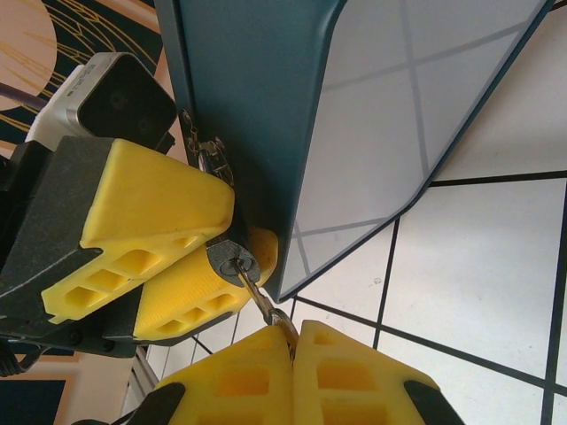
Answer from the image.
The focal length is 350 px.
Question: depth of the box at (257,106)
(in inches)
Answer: It's 3.9 in away.

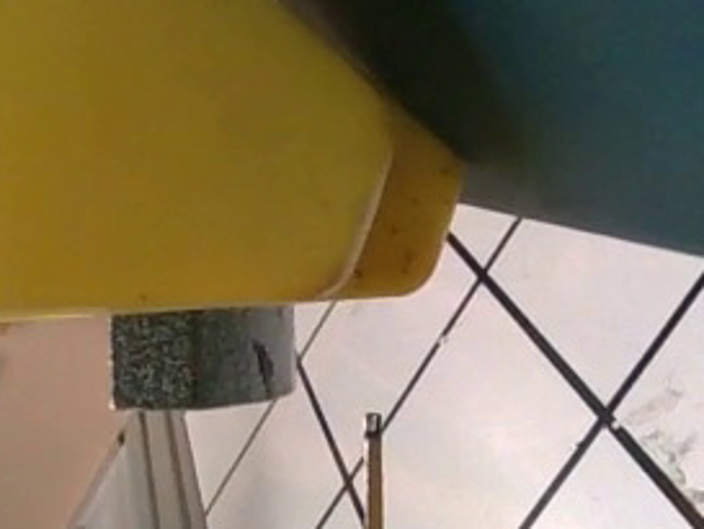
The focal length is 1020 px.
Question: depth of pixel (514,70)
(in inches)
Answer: It's 2.6 in away.

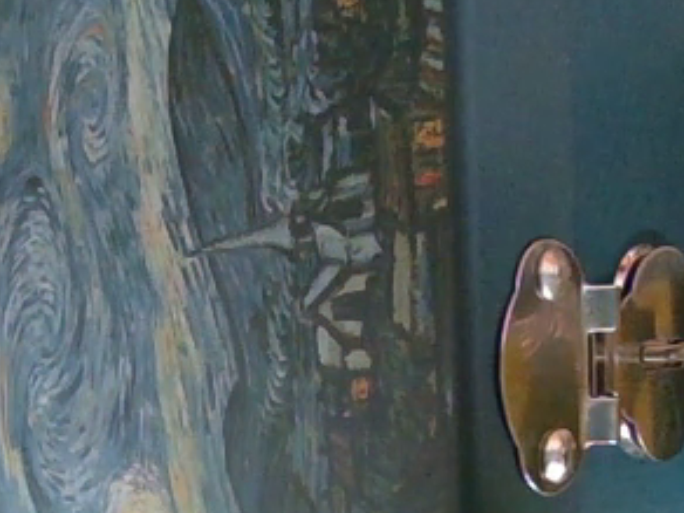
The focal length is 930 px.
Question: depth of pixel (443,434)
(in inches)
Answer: It's 3.0 in away.

